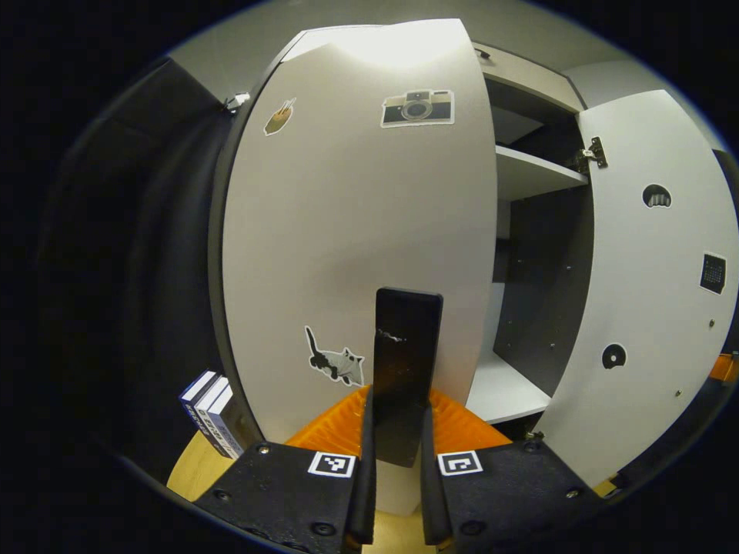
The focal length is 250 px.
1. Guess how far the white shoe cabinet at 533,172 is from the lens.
0.288 metres
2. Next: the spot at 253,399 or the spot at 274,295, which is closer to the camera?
The spot at 274,295
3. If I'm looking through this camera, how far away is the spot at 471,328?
0.132 metres
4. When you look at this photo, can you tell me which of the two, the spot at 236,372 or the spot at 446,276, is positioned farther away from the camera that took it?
The spot at 236,372
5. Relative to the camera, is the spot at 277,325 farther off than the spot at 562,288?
No
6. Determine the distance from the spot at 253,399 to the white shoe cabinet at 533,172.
0.539 metres
